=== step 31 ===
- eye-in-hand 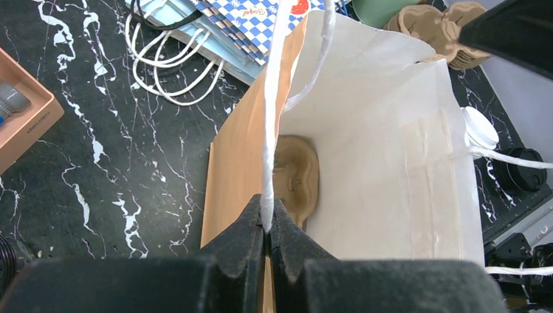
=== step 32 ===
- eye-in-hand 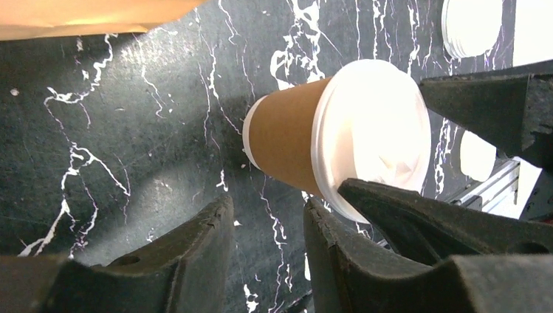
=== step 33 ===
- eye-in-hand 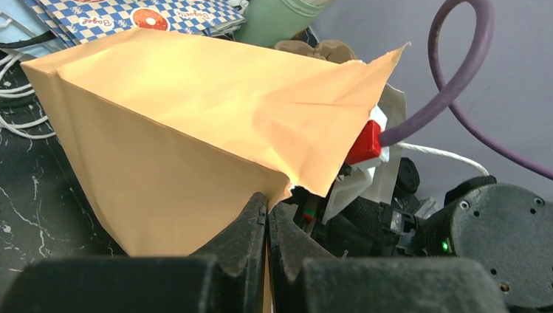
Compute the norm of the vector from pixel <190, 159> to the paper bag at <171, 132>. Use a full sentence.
The Euclidean distance from pixel <190, 159> to the paper bag at <171, 132> measures 18 millimetres.
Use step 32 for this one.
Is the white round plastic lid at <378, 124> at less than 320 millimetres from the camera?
yep
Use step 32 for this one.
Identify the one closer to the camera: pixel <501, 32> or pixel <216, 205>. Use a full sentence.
Between pixel <501, 32> and pixel <216, 205>, the one that comes first in depth is pixel <216, 205>.
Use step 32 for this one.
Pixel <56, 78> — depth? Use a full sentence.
Relative to the camera, pixel <56, 78> sits at a depth of 158 millimetres.
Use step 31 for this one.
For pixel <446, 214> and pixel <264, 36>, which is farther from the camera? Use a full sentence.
Checking pixel <446, 214> against pixel <264, 36>, the farther from the camera turns out to be pixel <264, 36>.
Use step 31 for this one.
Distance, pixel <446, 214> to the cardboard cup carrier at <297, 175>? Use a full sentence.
Measured point to point, pixel <446, 214> and the cardboard cup carrier at <297, 175> are 189 millimetres apart.
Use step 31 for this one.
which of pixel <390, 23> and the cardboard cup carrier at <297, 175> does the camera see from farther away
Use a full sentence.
In terms of distance to the camera, between pixel <390, 23> and the cardboard cup carrier at <297, 175> the larger belongs to pixel <390, 23>.
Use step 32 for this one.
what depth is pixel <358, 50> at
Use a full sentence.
Seen from the camera, pixel <358, 50> lies at a depth of 301 millimetres.
